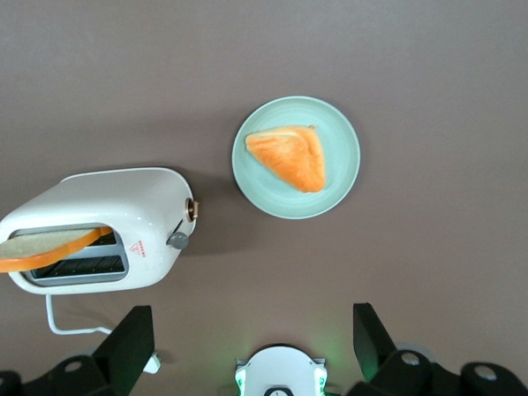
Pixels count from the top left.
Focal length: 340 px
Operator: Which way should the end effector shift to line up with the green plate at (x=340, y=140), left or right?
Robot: right
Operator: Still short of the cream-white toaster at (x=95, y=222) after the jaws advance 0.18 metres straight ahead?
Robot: yes
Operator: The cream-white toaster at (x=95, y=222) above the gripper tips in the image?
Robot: yes
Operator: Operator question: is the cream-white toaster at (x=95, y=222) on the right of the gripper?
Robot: no
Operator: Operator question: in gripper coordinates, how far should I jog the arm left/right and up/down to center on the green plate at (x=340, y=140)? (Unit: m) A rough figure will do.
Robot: 0.11 metres to the right; 0.07 metres up
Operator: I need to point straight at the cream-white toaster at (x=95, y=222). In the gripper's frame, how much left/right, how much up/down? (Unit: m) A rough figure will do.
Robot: 0.22 metres to the left; 0.03 metres down
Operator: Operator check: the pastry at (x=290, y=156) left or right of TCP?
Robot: right
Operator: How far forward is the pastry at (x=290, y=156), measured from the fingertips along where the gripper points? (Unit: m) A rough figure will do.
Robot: around 0.36 metres
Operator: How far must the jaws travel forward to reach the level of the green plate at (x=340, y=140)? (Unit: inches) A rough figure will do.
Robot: around 16 inches
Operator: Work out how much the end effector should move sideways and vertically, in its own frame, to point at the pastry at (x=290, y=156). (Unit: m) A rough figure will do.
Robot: 0.03 metres to the right; 0.05 metres up
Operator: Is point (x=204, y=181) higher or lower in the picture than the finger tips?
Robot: higher
